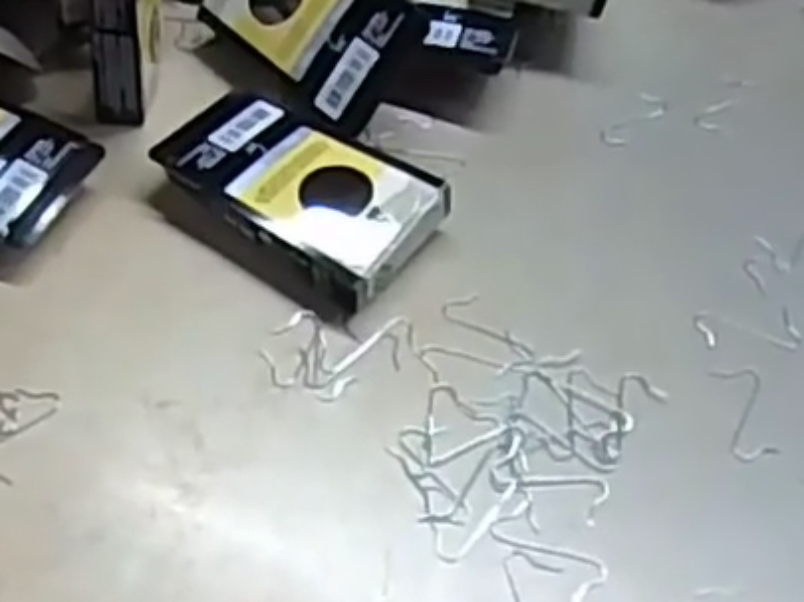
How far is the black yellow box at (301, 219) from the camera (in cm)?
45.1
